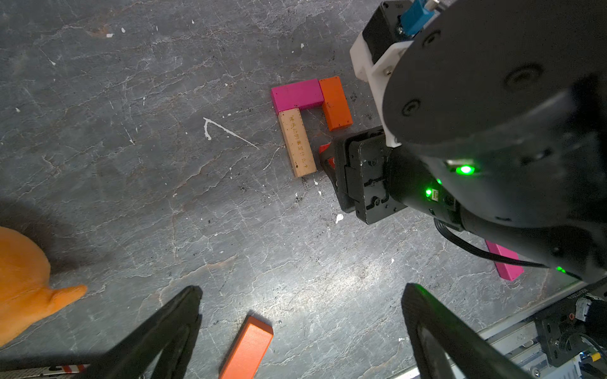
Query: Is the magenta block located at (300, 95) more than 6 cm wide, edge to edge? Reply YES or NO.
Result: NO
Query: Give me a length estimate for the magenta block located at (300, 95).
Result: about 6.2 cm
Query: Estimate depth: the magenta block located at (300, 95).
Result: about 25.6 cm
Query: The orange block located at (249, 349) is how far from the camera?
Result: about 21.5 cm
